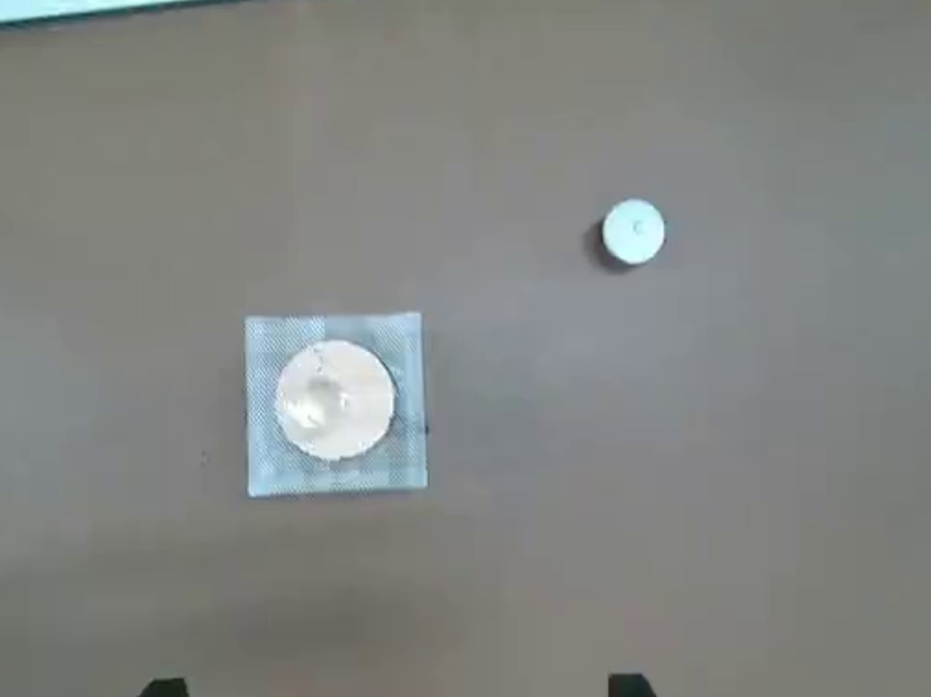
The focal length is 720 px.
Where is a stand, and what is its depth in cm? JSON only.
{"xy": [334, 402], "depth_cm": 49.9}
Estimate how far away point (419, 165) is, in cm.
62.8
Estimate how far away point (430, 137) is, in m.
0.627
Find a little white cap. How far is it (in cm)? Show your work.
Position in the image: (631, 233)
Opposite edges: (600, 233), (664, 233)
Span in the image = 664 - 600 = 64 px
True span ≈ 5.4 cm
Distance = focal length · true span / span in the image = 720 · 5.4 / 64 = 60.8 cm
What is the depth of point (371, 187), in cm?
62.8
